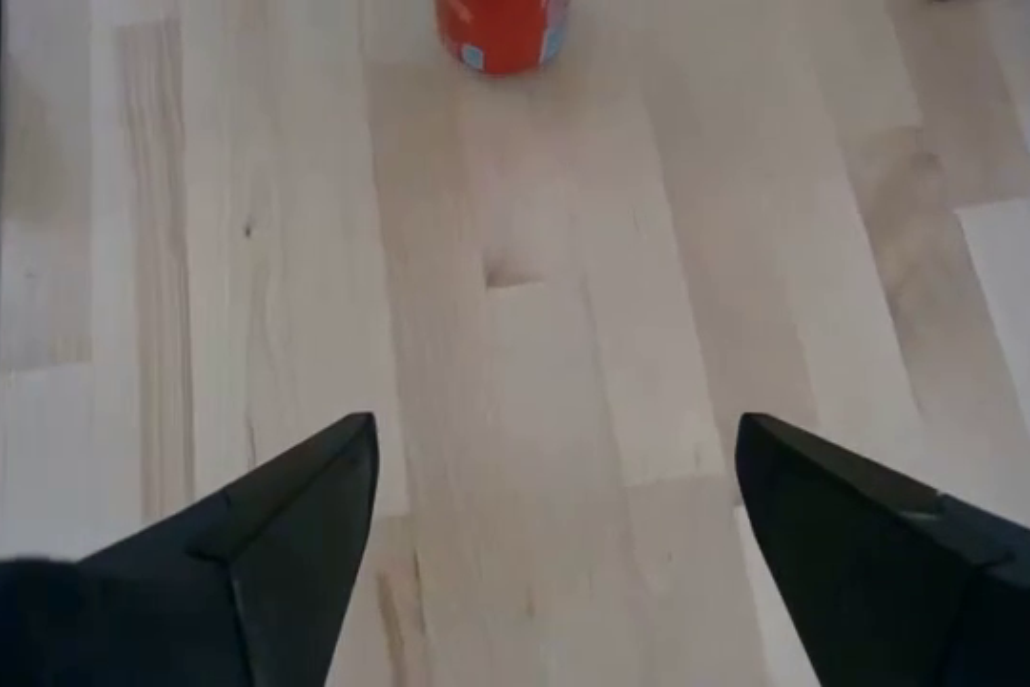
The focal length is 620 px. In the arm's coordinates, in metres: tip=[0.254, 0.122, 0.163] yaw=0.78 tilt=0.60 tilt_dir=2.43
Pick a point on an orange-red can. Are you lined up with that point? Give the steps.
Orange-red can: pixel (502, 35)
Spot straight below the gripper: (549, 476)
Offset right in the image ≈ -0.019 m
Offset up in the image ≈ 0.199 m
Image right, in the arm's axes = (cos(yaw), sin(yaw)) = (cos(0.78), sin(0.78)) = (0.711, 0.703)
Image up, in the arm's axes = (-sin(yaw), cos(yaw)) = (-0.703, 0.711)
Move = offset right · image right + offset up · image up = -0.019 · (0.711, 0.703) + 0.199 · (-0.703, 0.711) = (-0.153, 0.128) m
Target = tip + move = (0.254, 0.122) + (-0.153, 0.128) = (0.101, 0.250) m
Distance to move = √((-0.153)² + 0.128²) = 0.199 m
Lined up (within 0.02 m)? 0.199 ≥ 0.02, so no
